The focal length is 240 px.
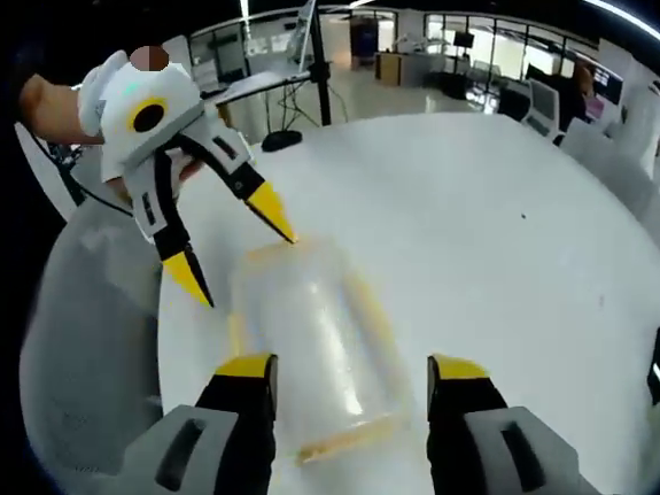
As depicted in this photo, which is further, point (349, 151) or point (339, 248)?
point (349, 151)

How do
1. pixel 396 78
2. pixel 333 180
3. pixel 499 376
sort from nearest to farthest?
pixel 499 376
pixel 333 180
pixel 396 78

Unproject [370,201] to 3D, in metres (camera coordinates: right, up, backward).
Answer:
(0.062, 0.072, -0.371)

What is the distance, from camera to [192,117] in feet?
0.47

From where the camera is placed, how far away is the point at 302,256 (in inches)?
12.22

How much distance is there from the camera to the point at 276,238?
1.108ft

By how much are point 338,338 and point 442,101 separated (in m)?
4.35

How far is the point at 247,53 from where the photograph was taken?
3.98 m

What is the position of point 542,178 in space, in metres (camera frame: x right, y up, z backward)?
(0.501, 0.169, -0.398)

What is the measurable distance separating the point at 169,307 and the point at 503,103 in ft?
15.14

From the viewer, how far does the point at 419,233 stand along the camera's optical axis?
0.32 meters

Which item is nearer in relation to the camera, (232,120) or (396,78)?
(232,120)

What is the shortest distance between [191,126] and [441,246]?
308 millimetres

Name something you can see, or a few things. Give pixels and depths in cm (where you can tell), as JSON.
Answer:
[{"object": "container", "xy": [313, 322], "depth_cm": 24.9}, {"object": "dark phone", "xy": [659, 362]}, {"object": "yellow latch", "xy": [343, 437], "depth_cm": 16.7}]

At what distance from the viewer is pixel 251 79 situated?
67.9 cm

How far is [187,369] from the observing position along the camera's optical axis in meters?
0.22

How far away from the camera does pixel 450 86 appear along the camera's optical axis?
141.48 inches

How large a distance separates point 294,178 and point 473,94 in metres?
4.97
